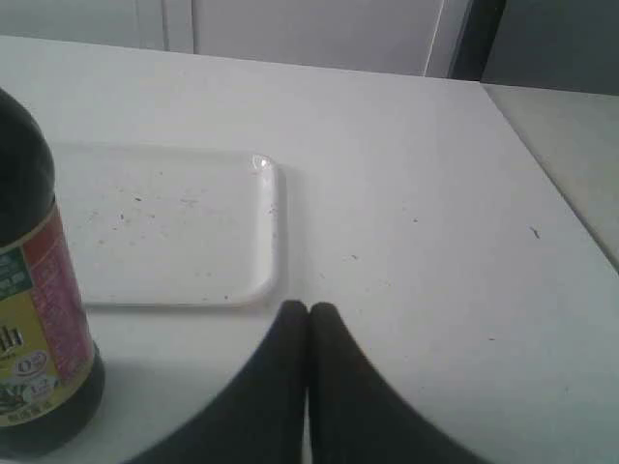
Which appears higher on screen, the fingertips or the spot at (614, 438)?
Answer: The fingertips are higher in the camera image.
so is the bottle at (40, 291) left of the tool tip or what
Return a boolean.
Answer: true
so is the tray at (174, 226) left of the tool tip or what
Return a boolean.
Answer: true
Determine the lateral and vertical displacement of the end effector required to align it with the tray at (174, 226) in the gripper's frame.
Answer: It's 10.3 centimetres left and 7.1 centimetres down.
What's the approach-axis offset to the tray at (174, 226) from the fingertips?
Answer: The tray at (174, 226): 25.1 centimetres.
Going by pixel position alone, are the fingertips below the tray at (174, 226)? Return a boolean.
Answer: True.
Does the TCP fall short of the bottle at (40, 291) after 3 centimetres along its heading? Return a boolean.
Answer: true
